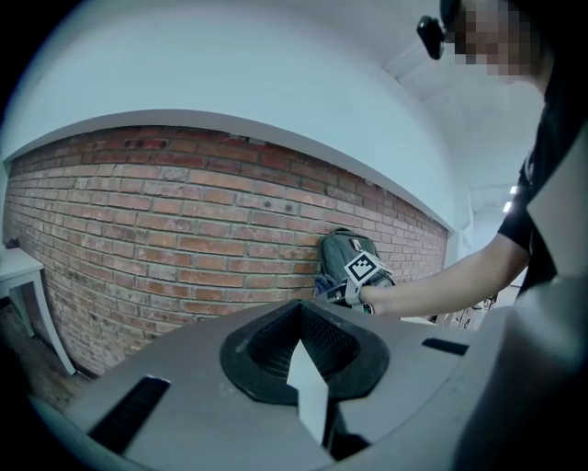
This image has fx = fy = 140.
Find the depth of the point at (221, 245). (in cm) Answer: 44.6 centimetres
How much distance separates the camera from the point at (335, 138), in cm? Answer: 43.5 centimetres
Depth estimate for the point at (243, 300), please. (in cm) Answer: 47.2 centimetres
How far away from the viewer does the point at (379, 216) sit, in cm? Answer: 74.3 centimetres
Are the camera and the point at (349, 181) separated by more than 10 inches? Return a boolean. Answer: true
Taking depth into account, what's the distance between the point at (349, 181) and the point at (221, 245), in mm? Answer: 640 millimetres
